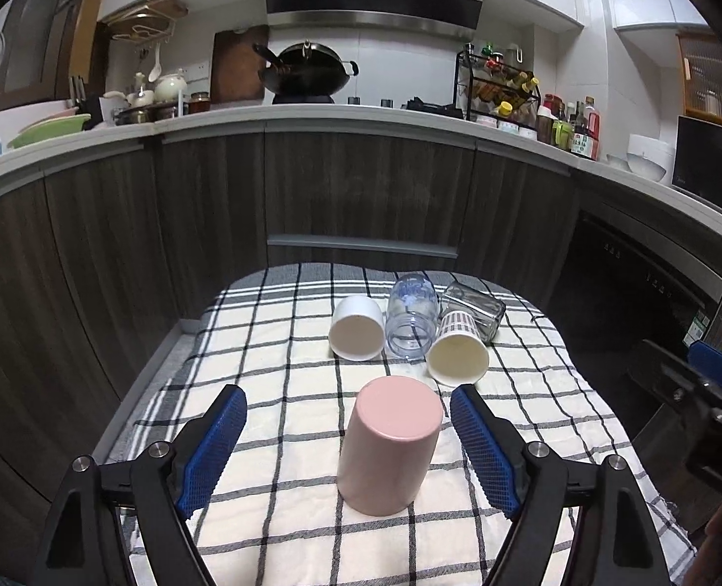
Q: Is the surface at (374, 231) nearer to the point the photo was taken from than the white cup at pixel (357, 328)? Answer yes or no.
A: no
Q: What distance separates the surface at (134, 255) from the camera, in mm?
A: 726 mm
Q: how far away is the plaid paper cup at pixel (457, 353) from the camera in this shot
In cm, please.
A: 33.5 cm
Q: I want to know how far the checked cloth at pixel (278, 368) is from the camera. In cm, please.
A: 34.9 cm
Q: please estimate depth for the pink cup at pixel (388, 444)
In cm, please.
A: 16.3 cm
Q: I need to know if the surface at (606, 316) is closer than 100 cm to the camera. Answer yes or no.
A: yes
